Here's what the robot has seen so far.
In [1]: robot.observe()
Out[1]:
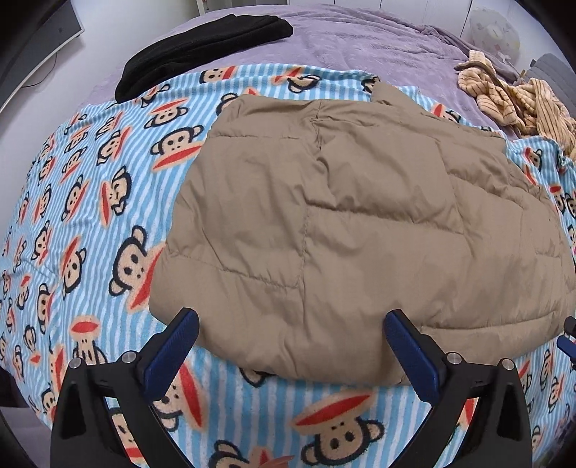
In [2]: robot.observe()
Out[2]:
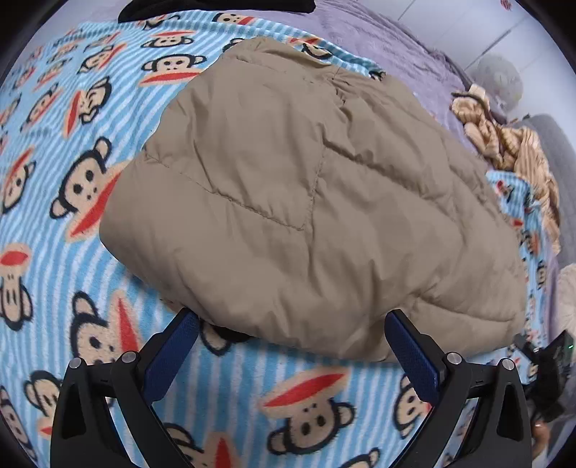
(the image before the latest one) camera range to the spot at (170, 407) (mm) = 142
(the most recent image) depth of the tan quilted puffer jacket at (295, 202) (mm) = 115
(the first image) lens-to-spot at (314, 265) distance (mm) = 135
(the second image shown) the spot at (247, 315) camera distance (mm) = 98
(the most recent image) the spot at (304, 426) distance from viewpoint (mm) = 125
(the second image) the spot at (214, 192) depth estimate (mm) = 108
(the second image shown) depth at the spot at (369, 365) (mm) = 157
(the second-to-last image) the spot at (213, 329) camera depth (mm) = 127
